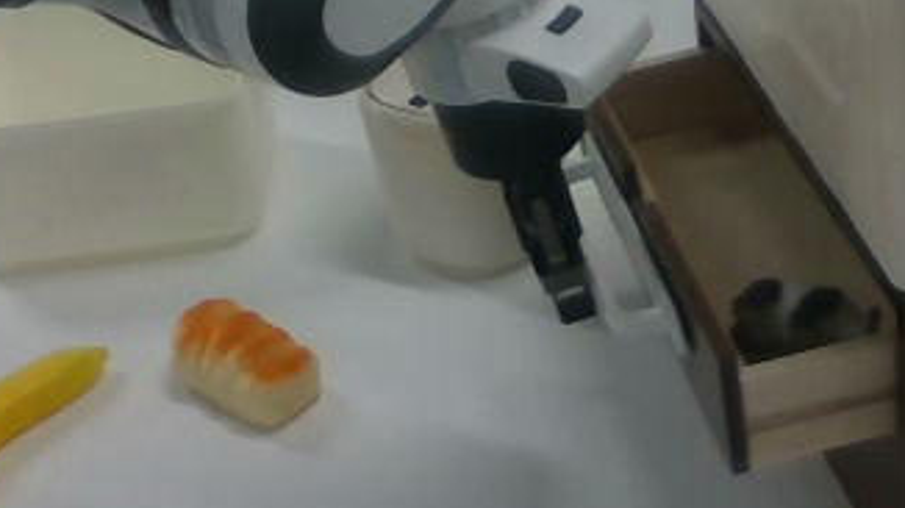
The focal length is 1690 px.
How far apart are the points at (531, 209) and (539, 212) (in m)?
0.005
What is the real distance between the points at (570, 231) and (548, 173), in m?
0.061
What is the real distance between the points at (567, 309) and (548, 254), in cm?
8.6
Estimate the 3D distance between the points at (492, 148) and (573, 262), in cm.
7.3
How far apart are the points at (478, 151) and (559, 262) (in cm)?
7.1
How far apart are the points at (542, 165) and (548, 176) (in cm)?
0.8
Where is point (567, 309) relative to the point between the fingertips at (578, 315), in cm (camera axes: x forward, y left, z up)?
-2.1, 0.7, 0.5
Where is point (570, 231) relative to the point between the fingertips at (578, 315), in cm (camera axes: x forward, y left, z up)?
-5.2, 0.7, 5.0
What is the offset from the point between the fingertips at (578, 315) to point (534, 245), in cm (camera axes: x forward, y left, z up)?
-5.2, 2.7, 4.2
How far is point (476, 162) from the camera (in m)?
0.863
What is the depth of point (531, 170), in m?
0.860
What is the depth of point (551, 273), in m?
0.869
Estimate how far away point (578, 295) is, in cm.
94.1
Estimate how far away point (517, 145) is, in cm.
85.0
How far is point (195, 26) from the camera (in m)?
0.753
